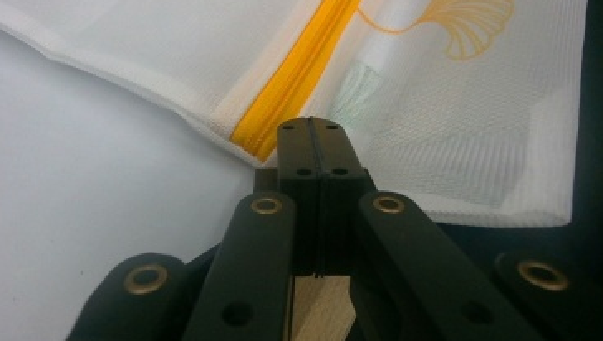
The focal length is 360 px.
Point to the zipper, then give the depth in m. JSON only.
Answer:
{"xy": [322, 37], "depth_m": 0.127}

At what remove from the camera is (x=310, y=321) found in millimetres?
83

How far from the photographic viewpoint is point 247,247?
62 mm

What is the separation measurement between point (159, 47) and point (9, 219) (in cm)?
7.0

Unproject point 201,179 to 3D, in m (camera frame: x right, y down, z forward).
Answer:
(-0.030, 0.003, 0.106)

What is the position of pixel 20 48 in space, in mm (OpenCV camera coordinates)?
(-100, -43, 120)

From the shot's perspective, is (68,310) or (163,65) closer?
(68,310)

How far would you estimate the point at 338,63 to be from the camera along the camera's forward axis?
118 mm

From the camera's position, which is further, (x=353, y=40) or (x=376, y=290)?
(x=353, y=40)

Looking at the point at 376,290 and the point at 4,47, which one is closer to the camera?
the point at 376,290

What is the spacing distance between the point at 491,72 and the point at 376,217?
0.240 feet

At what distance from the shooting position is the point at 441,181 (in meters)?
0.099

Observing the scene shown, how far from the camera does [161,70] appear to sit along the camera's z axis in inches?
4.55

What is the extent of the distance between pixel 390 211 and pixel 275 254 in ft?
0.084

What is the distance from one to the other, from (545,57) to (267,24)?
0.091 meters

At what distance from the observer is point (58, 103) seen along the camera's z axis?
11.2cm

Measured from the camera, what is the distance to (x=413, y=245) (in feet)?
0.207

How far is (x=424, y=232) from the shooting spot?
67 millimetres
